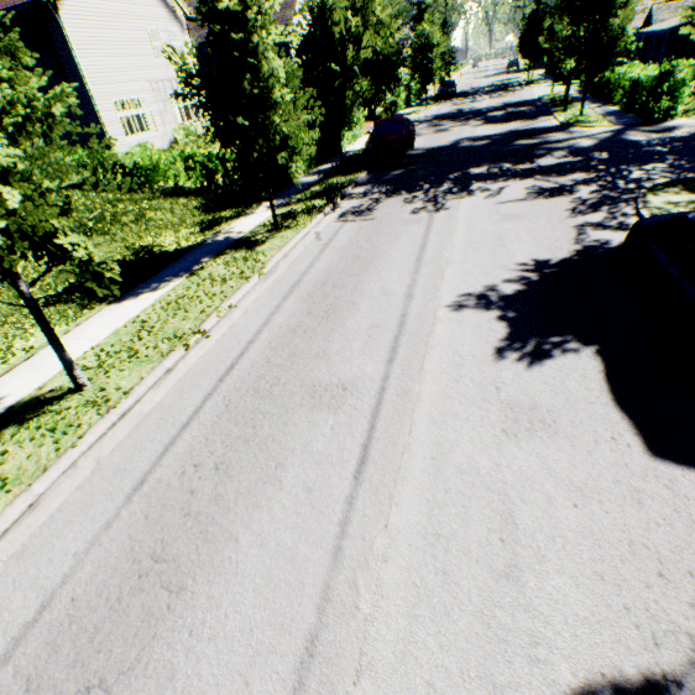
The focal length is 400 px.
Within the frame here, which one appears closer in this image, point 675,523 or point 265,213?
point 675,523

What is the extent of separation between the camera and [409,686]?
2.93 meters

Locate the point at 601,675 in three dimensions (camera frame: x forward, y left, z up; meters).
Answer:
(2.89, -1.88, -2.43)

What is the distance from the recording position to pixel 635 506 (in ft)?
13.0

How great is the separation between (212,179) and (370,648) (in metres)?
18.2

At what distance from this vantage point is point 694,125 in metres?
17.7

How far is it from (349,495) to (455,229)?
8.76m

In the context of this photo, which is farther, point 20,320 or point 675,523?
point 20,320

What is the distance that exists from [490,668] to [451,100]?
167 feet

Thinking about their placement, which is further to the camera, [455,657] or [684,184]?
[684,184]

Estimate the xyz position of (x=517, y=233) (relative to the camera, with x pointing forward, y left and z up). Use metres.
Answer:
(10.32, -4.29, 2.88)

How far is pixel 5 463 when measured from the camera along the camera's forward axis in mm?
5269

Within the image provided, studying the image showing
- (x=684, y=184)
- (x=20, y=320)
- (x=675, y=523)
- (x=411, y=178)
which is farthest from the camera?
(x=411, y=178)

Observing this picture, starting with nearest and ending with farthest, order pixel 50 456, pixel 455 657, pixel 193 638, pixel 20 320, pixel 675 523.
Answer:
1. pixel 455 657
2. pixel 193 638
3. pixel 675 523
4. pixel 50 456
5. pixel 20 320

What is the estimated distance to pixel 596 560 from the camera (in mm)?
3565

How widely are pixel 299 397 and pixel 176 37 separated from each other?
31.4m

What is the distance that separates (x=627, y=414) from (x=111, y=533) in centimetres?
628

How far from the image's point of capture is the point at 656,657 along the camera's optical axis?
9.69ft

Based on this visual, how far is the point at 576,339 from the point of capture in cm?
634

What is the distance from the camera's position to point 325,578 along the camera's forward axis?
3667 millimetres

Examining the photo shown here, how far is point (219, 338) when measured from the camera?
303 inches

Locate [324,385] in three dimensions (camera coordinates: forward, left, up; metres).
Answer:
(6.09, 0.36, -0.59)

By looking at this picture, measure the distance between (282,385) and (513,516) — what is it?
3678 millimetres
